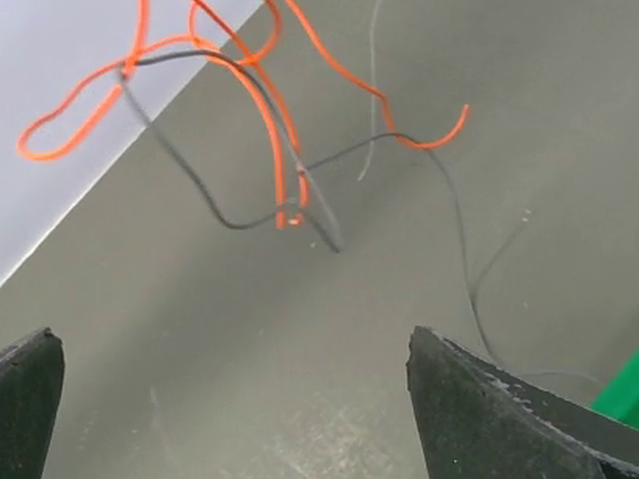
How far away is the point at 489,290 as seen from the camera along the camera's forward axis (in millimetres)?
356

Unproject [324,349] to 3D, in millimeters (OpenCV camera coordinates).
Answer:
(3, 68, 378)

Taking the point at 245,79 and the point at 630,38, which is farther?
the point at 245,79

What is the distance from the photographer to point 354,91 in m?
0.477

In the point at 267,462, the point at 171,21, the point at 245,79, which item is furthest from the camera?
the point at 171,21

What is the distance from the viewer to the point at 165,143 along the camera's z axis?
1.784 feet

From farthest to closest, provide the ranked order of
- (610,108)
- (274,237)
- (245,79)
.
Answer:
(245,79) → (274,237) → (610,108)

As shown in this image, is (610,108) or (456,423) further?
(610,108)

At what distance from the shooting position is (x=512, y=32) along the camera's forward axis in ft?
1.444

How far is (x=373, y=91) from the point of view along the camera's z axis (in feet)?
1.535

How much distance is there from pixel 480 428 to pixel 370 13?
0.460 meters

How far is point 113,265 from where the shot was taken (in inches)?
19.53

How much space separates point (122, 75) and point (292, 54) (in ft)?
0.627

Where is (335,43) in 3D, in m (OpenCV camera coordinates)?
(0.012, -0.161, 0.513)

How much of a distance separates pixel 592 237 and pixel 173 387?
27.5 cm

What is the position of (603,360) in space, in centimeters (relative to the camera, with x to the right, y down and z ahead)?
(13.8, 6.0, 31.4)

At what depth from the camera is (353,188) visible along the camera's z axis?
431 millimetres

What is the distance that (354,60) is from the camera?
1.622ft

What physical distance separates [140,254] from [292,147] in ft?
0.491

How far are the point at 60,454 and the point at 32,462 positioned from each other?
34.8 centimetres

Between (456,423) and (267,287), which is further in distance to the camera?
(267,287)

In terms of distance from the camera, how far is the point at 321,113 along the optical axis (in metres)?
0.480

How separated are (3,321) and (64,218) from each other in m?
0.109
